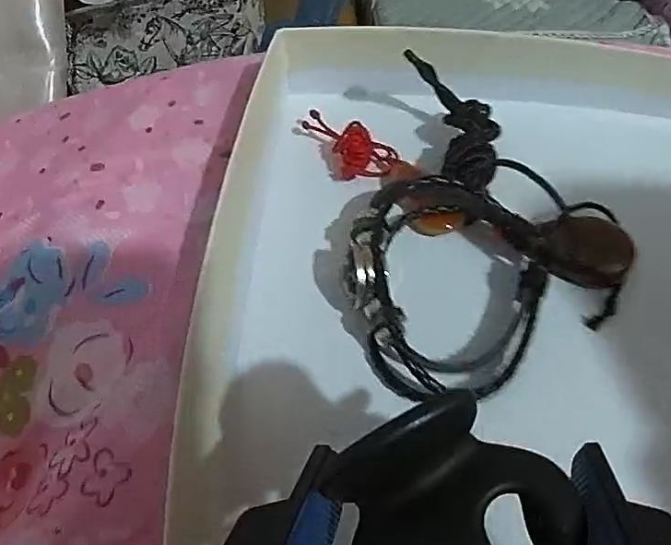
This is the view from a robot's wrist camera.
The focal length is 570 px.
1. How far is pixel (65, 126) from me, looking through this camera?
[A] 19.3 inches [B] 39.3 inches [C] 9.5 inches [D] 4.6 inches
C
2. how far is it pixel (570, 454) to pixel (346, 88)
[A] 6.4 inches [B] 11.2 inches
A
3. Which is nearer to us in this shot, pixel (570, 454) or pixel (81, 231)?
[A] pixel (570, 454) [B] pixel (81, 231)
A
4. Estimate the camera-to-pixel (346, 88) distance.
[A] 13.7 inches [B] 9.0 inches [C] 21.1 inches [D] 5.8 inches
B
